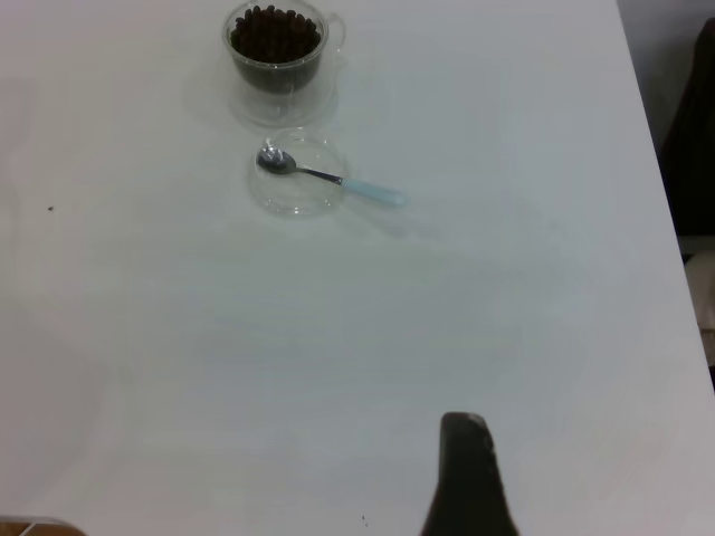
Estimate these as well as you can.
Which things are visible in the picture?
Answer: A clear cup of dark brown pieces, a small clear dish, a spoon, a white surface and a dark gripper part are visible.
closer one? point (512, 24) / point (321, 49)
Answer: Point (321, 49), by the look of it.
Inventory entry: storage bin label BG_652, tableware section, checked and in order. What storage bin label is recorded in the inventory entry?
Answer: The recorded storage bin label is BG_652.
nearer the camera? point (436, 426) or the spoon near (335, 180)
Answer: Should be point (436, 426).
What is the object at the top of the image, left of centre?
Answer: It is a clear glass cup holding small dark brown pieces.
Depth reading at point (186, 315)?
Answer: That's 0.508 metres.
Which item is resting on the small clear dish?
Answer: A spoon with a light blue handle is resting on the small clear dish.
